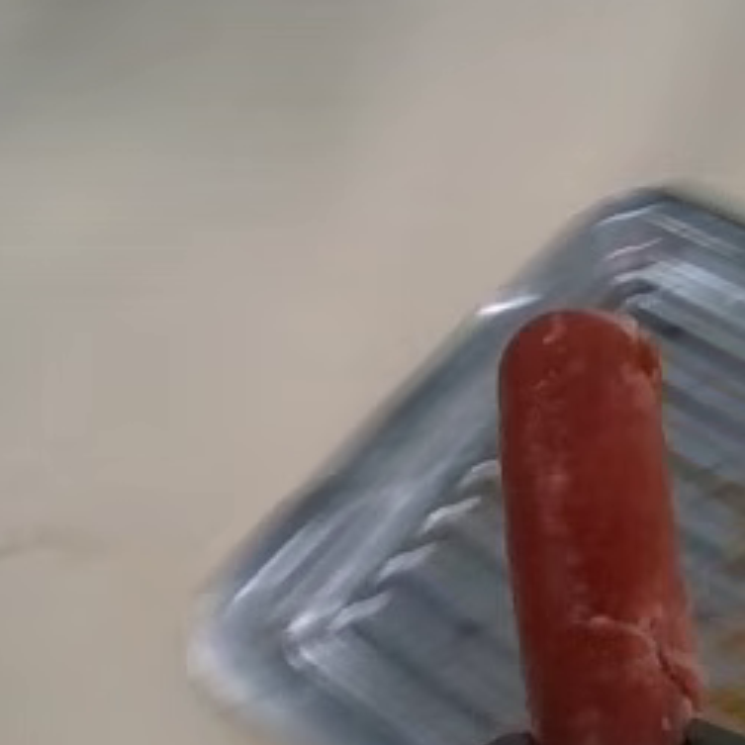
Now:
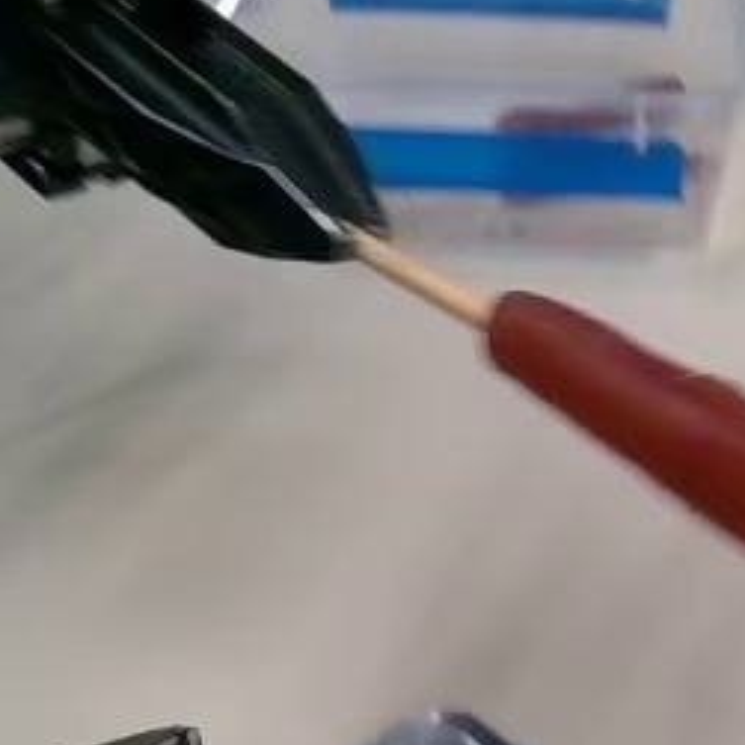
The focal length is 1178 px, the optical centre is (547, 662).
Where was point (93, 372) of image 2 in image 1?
out of view
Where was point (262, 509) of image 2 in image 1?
[356, 15]
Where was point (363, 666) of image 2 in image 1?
[516, 168]
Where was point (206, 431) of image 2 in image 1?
out of view
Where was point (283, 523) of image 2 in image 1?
[384, 26]
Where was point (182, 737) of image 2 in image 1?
on the gripper
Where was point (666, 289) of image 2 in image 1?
out of view
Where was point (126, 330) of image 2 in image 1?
out of view
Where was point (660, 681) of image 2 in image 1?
out of view
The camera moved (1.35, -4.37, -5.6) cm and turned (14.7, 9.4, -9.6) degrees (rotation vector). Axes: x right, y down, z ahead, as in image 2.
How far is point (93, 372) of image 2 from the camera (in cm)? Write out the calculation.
Same point in image 1: out of view, so can't triangulate
Depth ≈ 39.7 cm
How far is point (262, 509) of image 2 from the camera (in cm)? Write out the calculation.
Same point in image 1: (356, 15)
Lens distortion: small
Corrected for the turn = (356, 15) rotated by (-14.7, -9.4, 9.6) degrees = (261, 317)
Shift in y = 317 − 509 = -192 px
Pixels from centre = 317 − 662 = -345 px
Depth = (focal length × move down − pixels from centre × move ahead) / shift = (1178 × (-4.37) − (-345) × (-5.6)) / (-192) = (-5147.86 − 1932) / (-192) = -7079.86 / (-192) = 36.9 cm
